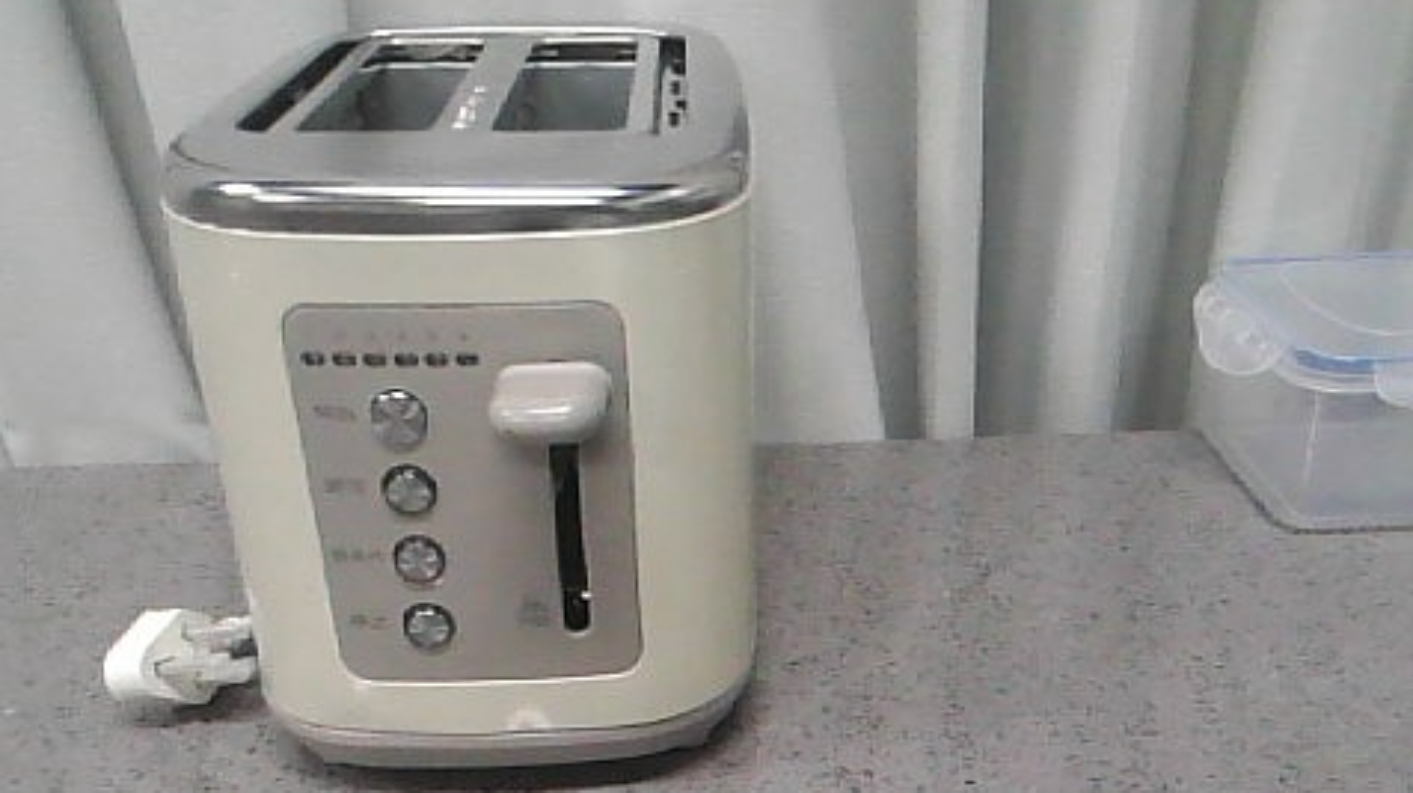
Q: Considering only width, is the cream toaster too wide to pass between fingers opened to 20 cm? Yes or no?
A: no
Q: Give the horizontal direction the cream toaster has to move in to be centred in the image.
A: right
